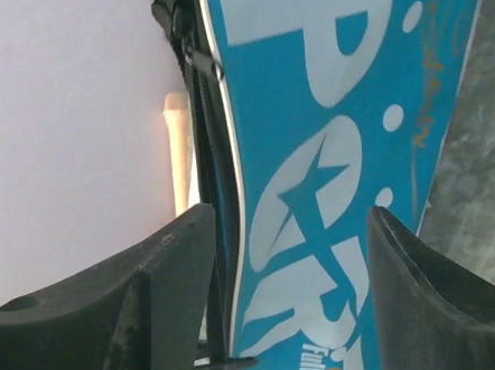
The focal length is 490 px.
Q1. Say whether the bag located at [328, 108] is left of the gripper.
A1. no

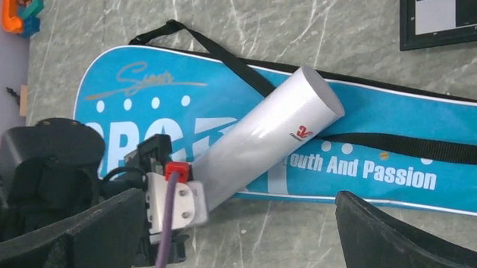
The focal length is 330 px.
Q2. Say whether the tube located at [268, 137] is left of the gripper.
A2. no

